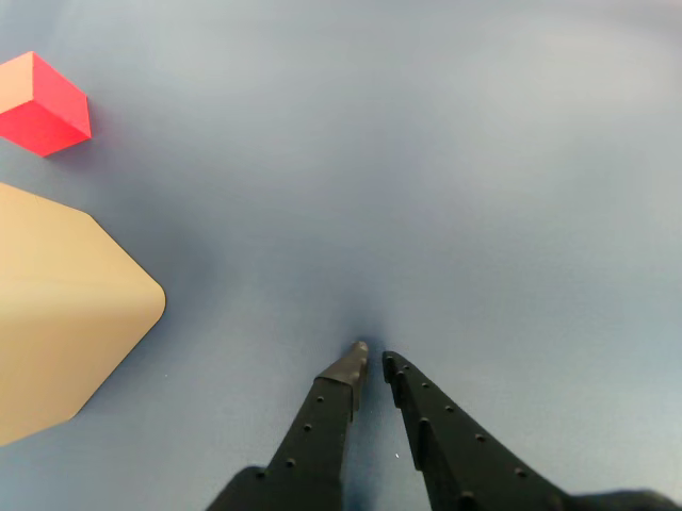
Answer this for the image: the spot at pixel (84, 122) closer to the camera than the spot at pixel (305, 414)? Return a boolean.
False
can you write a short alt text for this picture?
a dark two-fingered gripper points at an open area of a surface, with a small cube and a larger tan object off to the left.
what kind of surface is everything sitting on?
a smooth, plain grey-blue surface
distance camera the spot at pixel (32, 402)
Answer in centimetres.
10.2 cm
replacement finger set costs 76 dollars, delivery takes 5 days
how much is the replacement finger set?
76 dollars
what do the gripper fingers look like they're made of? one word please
metal
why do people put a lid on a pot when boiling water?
the lid traps heat, so the water boils faster.
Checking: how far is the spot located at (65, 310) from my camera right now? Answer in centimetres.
8.9 cm
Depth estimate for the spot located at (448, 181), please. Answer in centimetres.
13.5 cm
